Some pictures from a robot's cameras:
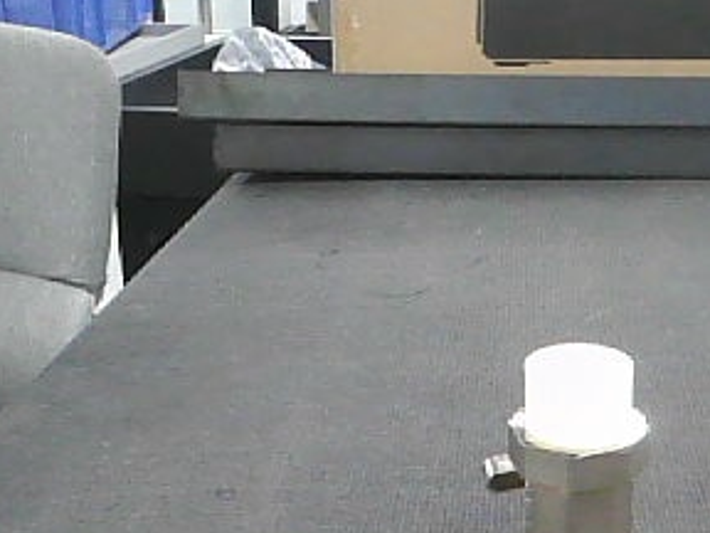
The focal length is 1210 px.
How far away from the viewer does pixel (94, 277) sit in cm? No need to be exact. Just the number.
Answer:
119
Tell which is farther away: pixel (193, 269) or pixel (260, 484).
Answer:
pixel (193, 269)
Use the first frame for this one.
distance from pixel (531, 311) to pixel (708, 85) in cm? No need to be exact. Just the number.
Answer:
34
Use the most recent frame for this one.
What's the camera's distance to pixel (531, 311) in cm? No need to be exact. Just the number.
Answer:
63
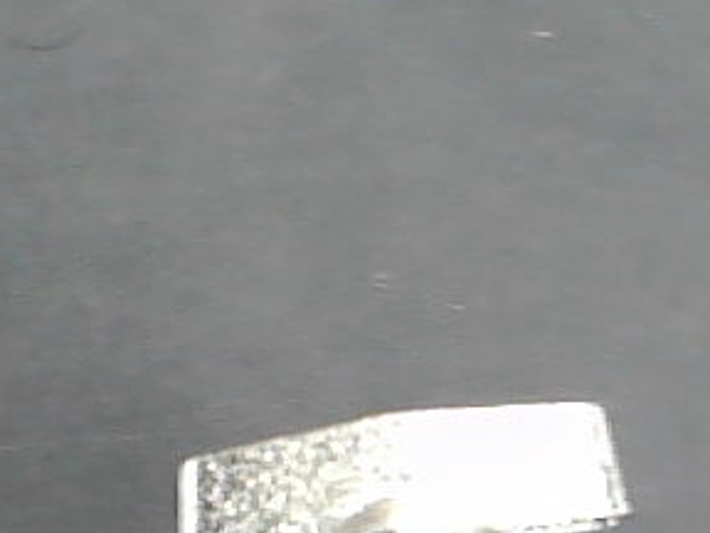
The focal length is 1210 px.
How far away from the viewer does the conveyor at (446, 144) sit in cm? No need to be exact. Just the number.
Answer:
61
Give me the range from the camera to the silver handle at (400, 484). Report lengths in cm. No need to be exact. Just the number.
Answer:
13
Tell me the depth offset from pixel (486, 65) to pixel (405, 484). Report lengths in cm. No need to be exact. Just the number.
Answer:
-51
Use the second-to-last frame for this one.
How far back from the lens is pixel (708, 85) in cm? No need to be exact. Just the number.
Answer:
88
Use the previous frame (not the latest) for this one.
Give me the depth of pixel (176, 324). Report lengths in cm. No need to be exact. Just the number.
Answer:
64
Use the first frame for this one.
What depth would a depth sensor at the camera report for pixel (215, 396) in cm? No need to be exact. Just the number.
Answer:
54
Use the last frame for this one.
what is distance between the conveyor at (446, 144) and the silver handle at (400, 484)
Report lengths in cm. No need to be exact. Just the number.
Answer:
49
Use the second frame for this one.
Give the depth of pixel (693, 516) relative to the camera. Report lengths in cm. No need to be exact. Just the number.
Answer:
49
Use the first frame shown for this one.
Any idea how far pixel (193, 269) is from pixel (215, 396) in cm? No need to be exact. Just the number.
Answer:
19
